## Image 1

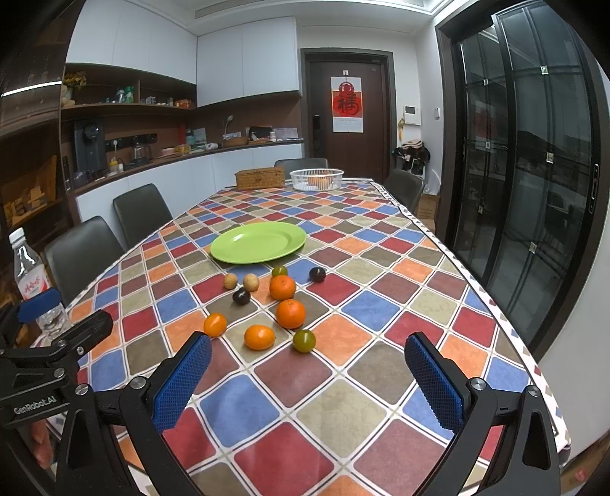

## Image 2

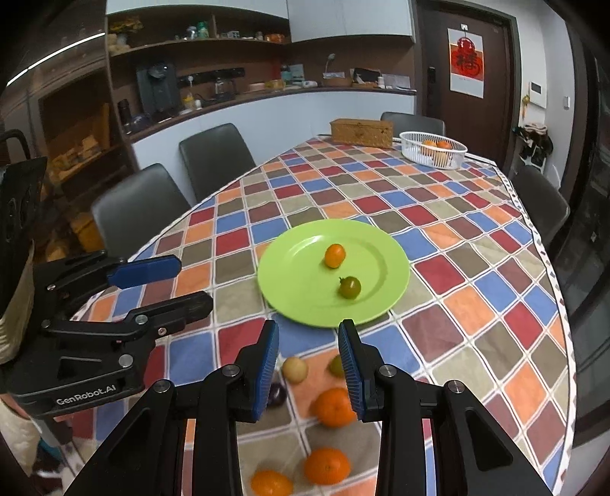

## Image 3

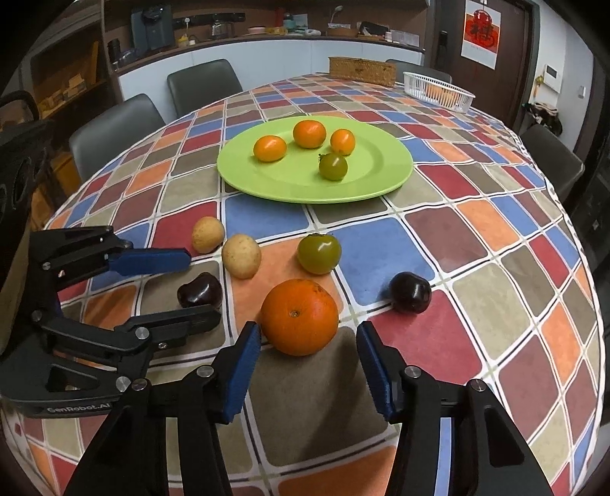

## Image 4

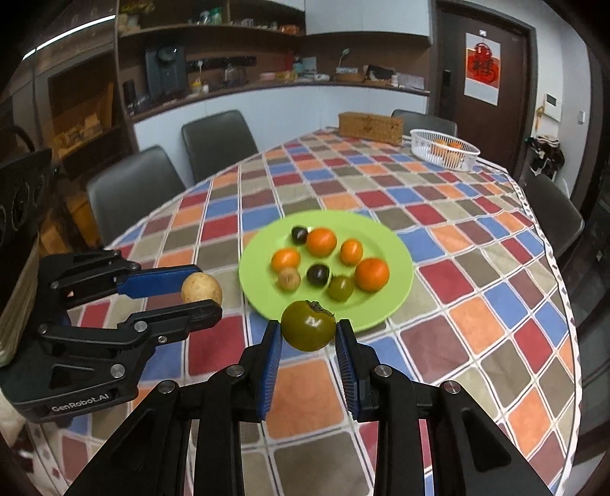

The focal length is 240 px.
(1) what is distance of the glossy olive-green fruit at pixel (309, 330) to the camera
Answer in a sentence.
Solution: The depth is 4.3 inches.
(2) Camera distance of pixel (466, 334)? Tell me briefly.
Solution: Somewhere near 8.7 inches.
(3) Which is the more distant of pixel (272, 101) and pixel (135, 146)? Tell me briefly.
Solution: pixel (272, 101)
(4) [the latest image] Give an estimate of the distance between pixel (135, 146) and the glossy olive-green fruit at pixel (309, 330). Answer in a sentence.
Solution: My estimate is 43.1 inches.
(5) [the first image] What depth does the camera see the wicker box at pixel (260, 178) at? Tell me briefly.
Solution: 44.7 inches or so.
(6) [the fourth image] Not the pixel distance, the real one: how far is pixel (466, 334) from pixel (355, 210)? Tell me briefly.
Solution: Looks like 11.1 inches.
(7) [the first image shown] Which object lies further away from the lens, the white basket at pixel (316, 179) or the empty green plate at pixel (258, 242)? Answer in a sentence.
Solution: The white basket is further away.
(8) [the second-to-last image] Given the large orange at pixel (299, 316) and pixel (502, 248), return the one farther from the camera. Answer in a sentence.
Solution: That would be pixel (502, 248).
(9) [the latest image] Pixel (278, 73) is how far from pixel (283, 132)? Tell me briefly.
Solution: Roughly 28.4 inches in a straight line.
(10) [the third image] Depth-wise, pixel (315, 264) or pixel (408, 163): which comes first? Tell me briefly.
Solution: Pixel (315, 264), by the look of it.
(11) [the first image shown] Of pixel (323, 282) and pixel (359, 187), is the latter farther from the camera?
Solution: yes
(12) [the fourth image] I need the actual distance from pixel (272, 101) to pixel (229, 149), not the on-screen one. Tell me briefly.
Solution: Approximately 21.7 inches.
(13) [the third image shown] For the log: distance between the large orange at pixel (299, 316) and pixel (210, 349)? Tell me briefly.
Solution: Approximately 2.5 inches.
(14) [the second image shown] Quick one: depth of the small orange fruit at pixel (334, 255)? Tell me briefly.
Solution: Approximately 13.5 inches.
